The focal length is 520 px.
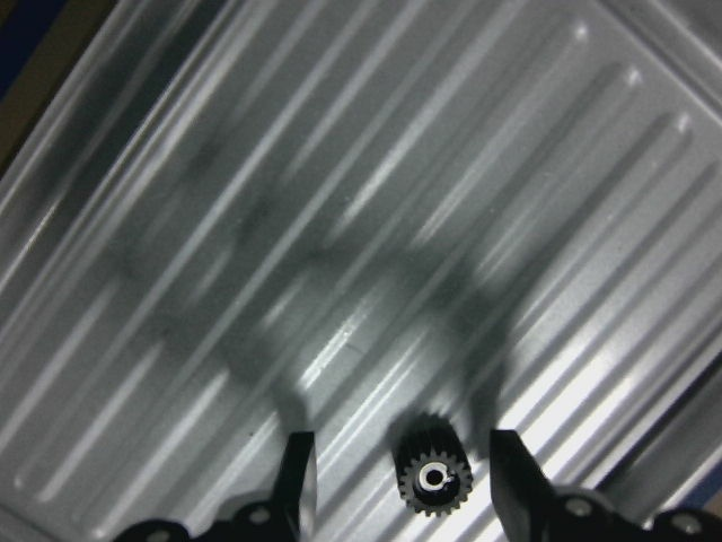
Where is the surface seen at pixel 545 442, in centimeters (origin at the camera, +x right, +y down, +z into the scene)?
(5.5, 5.2, 16.0)

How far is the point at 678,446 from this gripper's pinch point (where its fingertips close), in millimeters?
85

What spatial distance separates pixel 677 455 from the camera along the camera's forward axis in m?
0.161

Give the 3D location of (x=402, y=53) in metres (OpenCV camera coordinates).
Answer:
(0.010, -0.057, 0.138)

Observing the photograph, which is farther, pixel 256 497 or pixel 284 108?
pixel 256 497

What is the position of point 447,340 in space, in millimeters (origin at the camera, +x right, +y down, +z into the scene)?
(24, 20, 153)

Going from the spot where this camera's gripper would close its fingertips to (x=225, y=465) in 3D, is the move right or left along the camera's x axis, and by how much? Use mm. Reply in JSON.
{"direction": "left", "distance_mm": 54}

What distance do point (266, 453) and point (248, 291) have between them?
0.050 metres

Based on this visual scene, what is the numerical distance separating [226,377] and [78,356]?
1.68 inches

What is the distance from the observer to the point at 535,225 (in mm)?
147

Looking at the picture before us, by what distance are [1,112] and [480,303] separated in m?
0.141

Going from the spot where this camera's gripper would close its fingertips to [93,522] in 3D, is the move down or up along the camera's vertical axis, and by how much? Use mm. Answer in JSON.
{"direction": "down", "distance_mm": 20}

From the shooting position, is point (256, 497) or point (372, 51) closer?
point (372, 51)

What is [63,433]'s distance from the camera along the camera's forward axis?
0.511 feet

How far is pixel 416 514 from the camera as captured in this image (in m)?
0.163

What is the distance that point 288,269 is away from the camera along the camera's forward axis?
14.8cm

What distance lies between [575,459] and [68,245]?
16.2 centimetres

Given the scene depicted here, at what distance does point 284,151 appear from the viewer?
0.142 meters

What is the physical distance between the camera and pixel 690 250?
0.150 metres

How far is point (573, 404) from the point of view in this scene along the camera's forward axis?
0.158m

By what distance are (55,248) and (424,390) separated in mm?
112

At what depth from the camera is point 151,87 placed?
139 millimetres

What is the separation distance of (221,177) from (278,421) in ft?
0.239

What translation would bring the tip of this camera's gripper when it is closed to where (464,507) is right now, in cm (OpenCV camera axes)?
(2.0, 1.6, 0.3)
